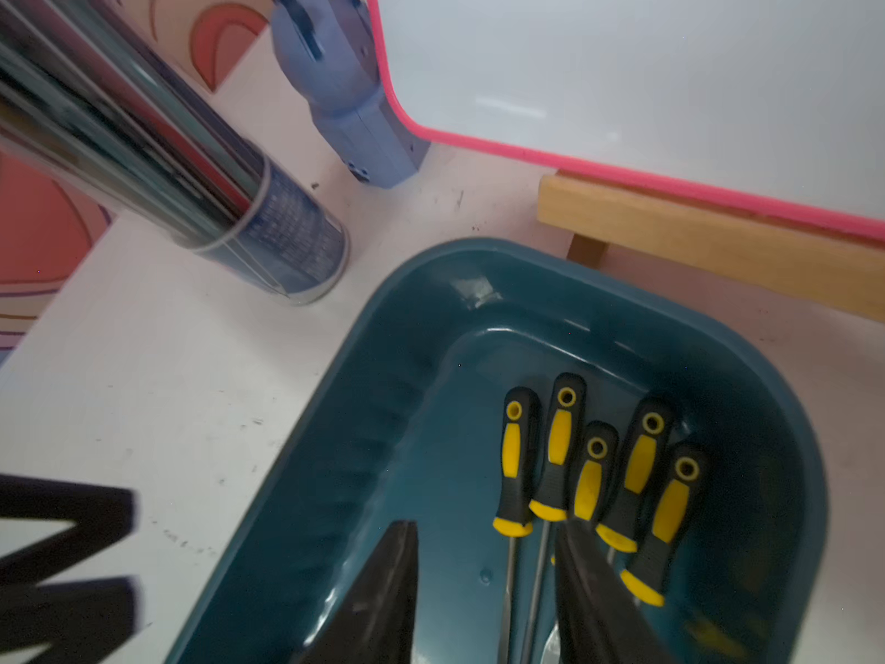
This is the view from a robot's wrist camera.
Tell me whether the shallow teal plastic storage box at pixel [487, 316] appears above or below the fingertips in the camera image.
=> above
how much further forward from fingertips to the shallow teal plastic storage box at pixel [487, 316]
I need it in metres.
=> 0.125
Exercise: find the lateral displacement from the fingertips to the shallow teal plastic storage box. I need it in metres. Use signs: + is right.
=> -0.007
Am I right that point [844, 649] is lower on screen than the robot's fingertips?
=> yes
